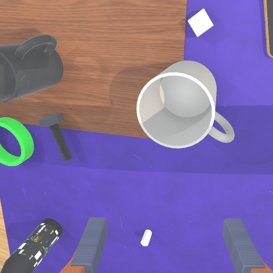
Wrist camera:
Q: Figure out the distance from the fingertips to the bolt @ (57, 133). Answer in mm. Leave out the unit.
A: 322
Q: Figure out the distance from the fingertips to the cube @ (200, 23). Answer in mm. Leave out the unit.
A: 244
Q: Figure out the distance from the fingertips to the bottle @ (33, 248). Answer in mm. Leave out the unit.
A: 446
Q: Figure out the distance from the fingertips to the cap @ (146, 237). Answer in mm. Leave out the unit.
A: 351
